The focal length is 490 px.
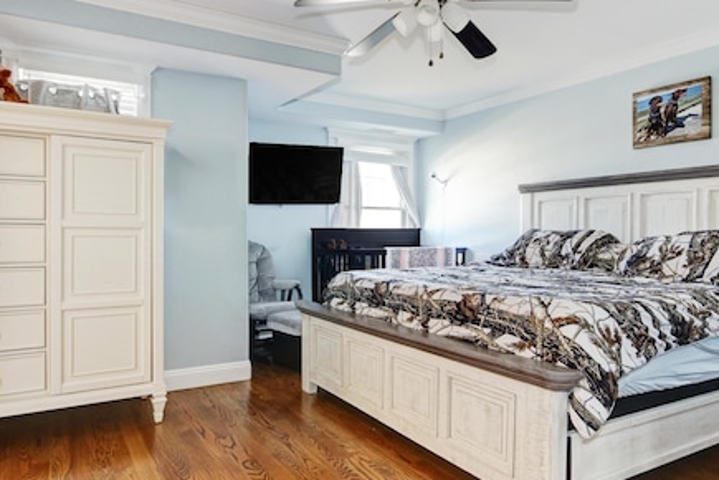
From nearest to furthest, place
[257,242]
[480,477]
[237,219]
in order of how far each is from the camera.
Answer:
[480,477] → [237,219] → [257,242]

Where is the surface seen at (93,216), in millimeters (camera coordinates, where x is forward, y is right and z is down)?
(2646, -1457, -133)

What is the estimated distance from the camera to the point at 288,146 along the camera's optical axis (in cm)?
512

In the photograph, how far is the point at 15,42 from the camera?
9.61ft

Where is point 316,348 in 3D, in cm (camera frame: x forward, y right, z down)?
(336, -30, 73)

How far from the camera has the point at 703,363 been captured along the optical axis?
2.38 meters

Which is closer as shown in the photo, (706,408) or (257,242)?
(706,408)

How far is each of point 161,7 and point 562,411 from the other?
299 cm

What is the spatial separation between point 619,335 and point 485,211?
3507mm

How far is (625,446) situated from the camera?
2082mm

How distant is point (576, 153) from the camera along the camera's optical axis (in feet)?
14.7

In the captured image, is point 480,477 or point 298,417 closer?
point 480,477

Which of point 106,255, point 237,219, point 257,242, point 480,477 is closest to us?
point 480,477

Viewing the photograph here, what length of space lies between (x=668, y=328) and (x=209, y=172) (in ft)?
9.55

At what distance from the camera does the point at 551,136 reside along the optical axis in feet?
15.4

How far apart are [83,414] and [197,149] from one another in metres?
1.86

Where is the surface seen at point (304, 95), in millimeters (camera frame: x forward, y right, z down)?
(4151, -470, -1234)

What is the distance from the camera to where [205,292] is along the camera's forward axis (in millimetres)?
3567

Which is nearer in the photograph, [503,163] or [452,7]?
[452,7]

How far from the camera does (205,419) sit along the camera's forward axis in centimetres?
292

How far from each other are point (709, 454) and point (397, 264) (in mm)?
3287

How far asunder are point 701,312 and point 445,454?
52.2 inches

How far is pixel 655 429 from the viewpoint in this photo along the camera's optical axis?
219cm
